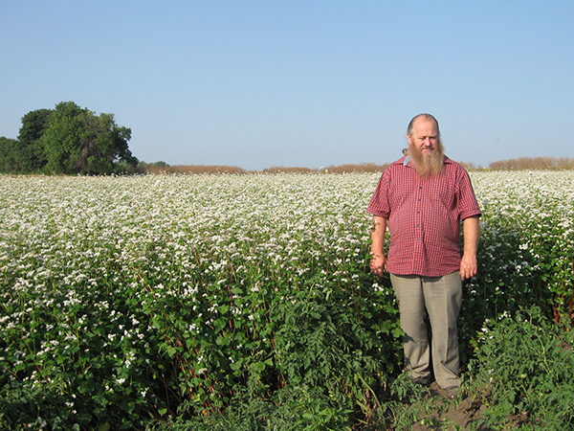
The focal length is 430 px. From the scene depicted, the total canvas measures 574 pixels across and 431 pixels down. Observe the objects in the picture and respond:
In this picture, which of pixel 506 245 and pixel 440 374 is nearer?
pixel 440 374

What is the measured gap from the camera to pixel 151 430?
3.20 metres

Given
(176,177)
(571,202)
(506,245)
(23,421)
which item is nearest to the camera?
(23,421)

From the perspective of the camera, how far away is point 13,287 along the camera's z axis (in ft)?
11.4

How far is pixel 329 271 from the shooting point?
12.5 feet

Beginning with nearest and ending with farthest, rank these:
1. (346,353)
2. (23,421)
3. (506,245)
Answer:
(23,421), (346,353), (506,245)

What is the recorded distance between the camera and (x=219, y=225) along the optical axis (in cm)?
465

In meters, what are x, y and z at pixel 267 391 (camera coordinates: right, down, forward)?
(-0.16, 1.46, 3.60)

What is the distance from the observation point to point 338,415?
2809mm

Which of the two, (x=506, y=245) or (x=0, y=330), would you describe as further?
(x=506, y=245)

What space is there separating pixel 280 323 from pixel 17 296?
217 centimetres

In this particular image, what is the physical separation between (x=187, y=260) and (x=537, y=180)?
7867 millimetres

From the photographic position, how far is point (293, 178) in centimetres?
1545

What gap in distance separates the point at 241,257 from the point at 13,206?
16.3ft

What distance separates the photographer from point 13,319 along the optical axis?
3.37 meters

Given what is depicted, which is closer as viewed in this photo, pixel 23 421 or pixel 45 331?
pixel 23 421

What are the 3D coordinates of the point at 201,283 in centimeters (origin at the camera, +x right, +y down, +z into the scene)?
(-77, 60, 387)

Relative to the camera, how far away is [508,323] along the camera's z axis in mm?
3420

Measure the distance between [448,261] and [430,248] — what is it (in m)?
0.18

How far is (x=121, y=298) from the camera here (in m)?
3.78

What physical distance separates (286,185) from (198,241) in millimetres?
6103

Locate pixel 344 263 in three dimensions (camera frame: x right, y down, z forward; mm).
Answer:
(497, 415, 3702)

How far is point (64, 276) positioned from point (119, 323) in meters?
0.67
